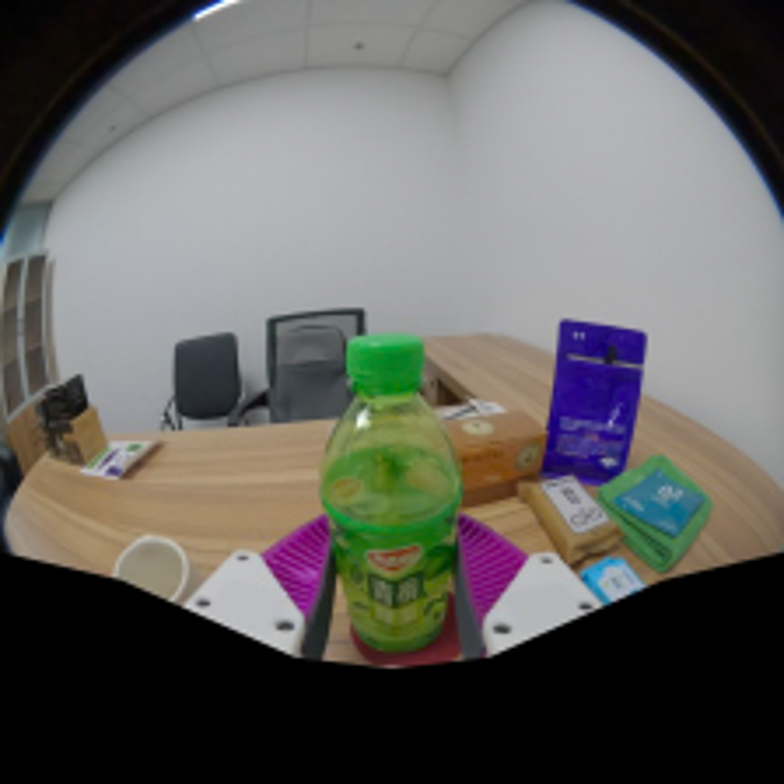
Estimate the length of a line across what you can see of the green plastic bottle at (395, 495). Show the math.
Actual size ≈ 4.8 cm
Edge pixels: (323, 495), (460, 495)
Size in the image = 460 − 323 = 137 px
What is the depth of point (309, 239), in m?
1.373
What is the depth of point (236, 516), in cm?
29.1
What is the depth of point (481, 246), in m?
1.400
